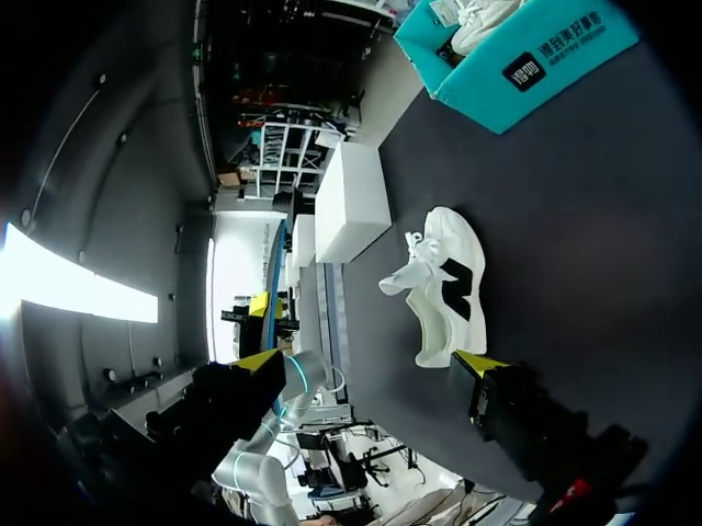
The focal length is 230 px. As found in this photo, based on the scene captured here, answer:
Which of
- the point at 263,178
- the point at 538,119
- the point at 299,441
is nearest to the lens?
the point at 538,119

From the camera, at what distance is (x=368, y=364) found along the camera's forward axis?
815 millimetres

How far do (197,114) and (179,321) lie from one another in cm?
390.7

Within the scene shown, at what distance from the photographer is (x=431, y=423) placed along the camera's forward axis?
0.464 meters

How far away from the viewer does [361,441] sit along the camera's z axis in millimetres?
2866

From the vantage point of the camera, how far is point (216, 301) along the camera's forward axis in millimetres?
3904

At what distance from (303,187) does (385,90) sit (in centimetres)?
297.4

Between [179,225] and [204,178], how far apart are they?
1.171 metres

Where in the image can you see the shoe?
[444,285]

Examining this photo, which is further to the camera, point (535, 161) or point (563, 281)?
point (535, 161)

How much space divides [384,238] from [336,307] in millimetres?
611

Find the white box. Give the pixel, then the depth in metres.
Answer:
[357, 202], 0.618 metres

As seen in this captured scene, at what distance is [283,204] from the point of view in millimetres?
4310

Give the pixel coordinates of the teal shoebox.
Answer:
(516, 56)

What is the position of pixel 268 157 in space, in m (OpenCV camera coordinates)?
(-1.696, -1.923, 3.344)

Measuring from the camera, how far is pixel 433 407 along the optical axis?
463 mm

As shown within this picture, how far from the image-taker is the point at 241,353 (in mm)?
319

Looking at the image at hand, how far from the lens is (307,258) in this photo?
5.779 ft

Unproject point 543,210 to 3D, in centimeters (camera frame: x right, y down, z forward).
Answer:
(25.2, -8.4, 25.2)

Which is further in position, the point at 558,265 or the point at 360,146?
the point at 360,146
